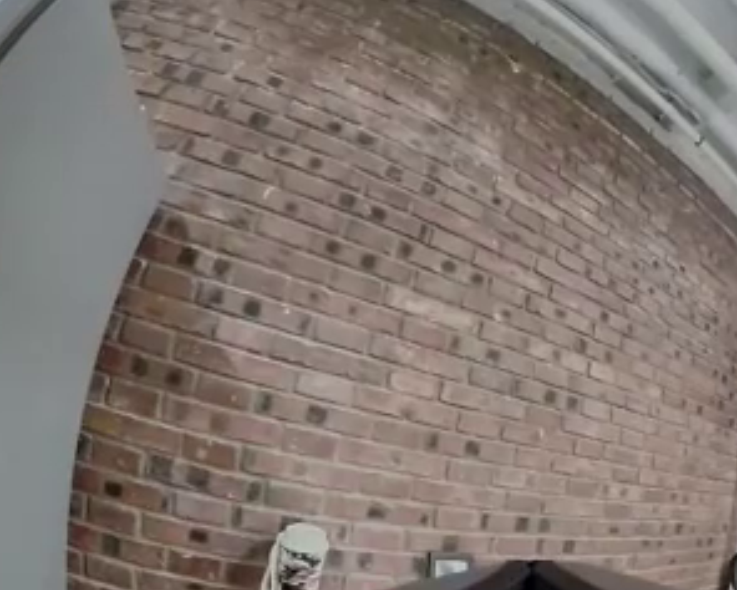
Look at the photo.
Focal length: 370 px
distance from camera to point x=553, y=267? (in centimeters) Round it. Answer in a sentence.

Relative to the camera, point x=553, y=267 sits at a depth of 96 cm.

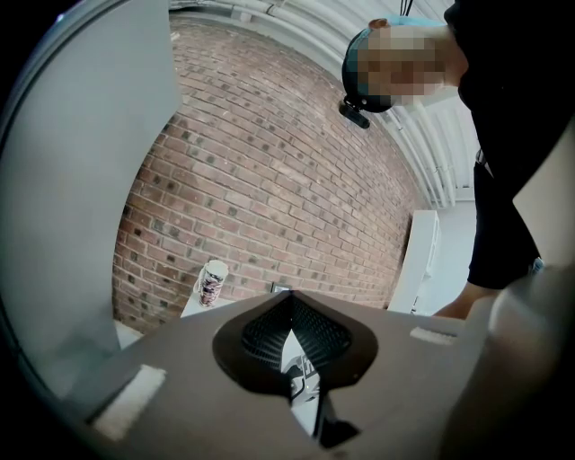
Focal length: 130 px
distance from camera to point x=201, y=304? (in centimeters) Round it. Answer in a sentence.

Relative to the camera, point x=201, y=304 sits at a depth of 43 cm.

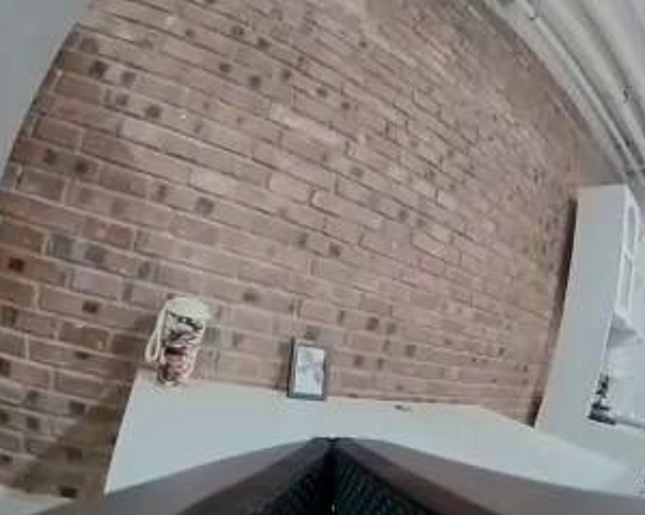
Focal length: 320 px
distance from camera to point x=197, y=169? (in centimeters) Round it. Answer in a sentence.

Relative to the camera, point x=197, y=169 sits at a depth of 71 cm.

